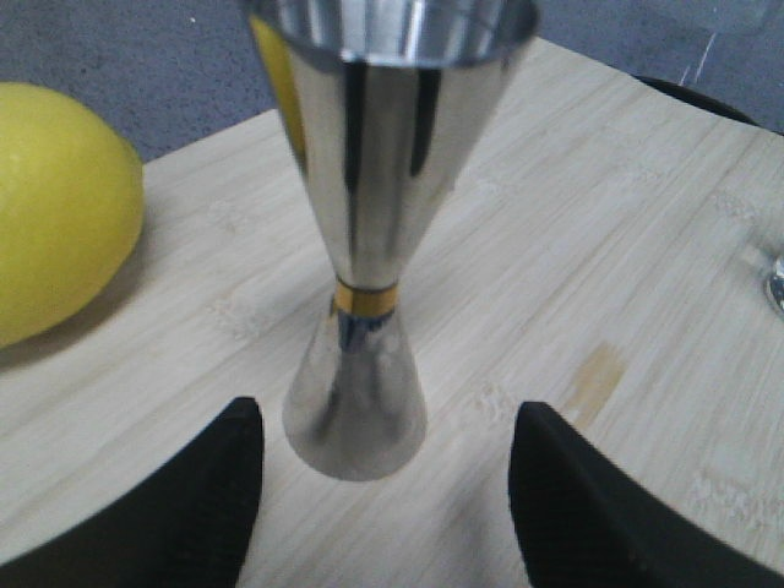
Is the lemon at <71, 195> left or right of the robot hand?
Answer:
Left
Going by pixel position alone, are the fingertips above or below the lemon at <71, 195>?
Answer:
Below
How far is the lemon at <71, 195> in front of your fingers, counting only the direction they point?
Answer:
Around 57 millimeters
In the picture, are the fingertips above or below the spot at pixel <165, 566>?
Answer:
Above
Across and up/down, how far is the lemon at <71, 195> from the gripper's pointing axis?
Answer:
Left by 81 millimeters, up by 35 millimeters
